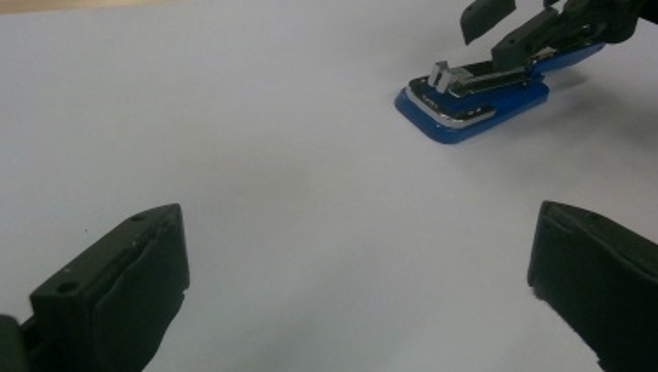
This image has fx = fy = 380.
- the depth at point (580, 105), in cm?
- Point (580, 105) lies at roughly 32.5 centimeters from the camera.
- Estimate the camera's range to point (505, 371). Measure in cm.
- Point (505, 371) lies at roughly 15.6 centimeters from the camera.
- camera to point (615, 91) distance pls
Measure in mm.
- Point (615, 91) appears at a camera distance of 354 millimeters.
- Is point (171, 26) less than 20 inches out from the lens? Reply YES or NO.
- YES
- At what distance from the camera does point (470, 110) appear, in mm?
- From where the picture was taken, point (470, 110) is about 260 millimeters away.
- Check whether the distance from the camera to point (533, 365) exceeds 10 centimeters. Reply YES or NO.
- YES
